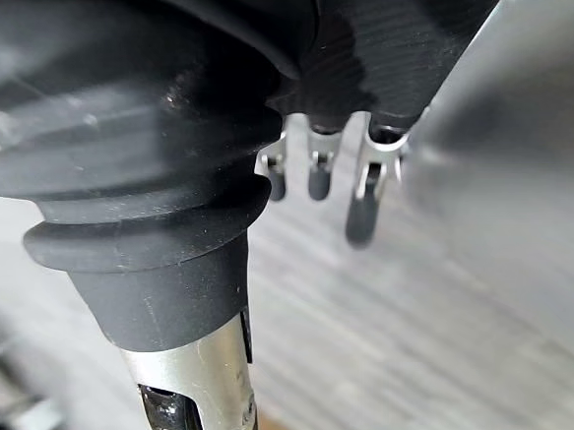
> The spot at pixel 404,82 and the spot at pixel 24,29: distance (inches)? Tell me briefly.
It comes to 2.9 inches.
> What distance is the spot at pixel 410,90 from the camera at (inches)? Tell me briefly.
3.0 inches or so.
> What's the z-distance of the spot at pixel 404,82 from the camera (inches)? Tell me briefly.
Estimated at 3.0 inches.
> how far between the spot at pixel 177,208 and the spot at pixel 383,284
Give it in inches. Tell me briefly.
Roughly 25.8 inches in a straight line.
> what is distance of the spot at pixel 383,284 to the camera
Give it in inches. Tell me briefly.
I'd say 25.4 inches.
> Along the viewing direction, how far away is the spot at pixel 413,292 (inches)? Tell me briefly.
The spot at pixel 413,292 sits about 24.9 inches away.
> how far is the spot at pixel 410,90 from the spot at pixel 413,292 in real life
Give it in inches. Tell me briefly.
approx 25.0 inches
